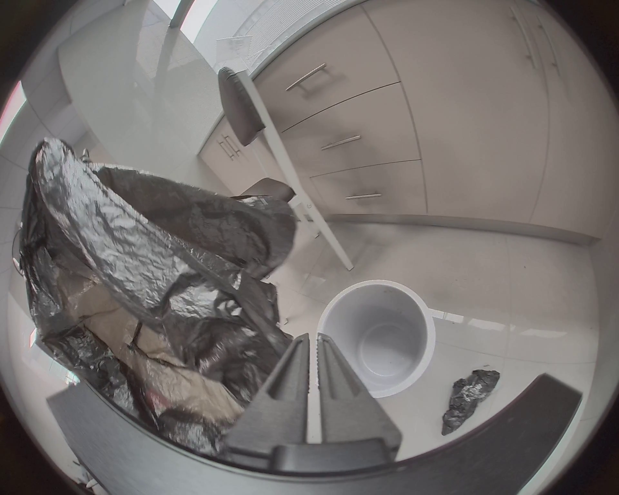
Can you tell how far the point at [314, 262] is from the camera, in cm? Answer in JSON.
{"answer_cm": 84.1}
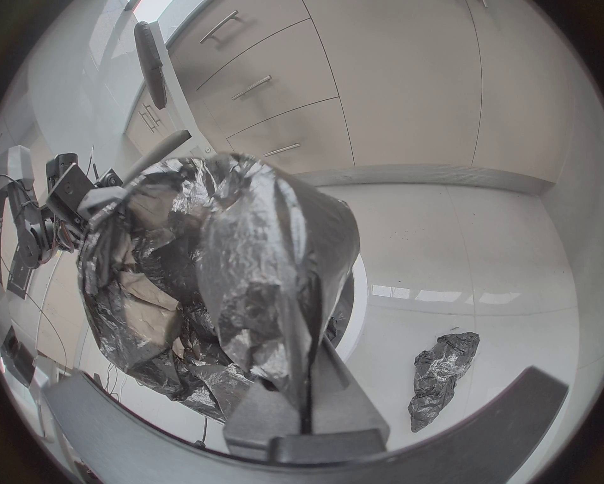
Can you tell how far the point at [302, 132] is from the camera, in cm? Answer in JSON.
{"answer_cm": 45.8}
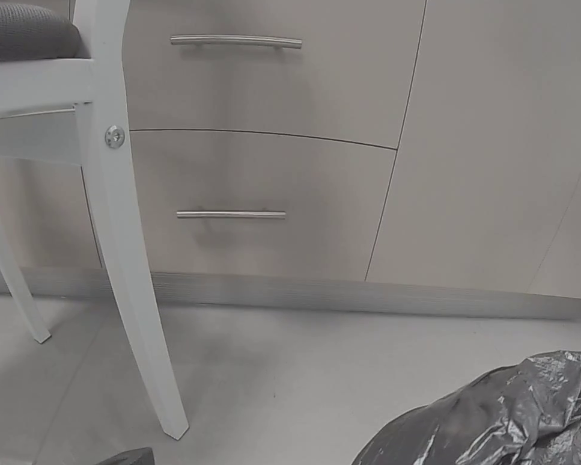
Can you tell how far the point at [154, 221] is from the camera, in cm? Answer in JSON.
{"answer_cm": 46.0}
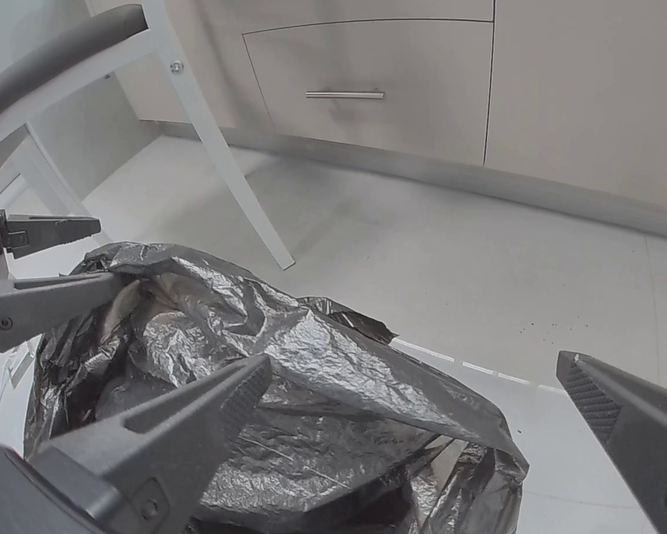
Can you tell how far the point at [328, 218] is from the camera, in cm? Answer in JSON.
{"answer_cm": 59.7}
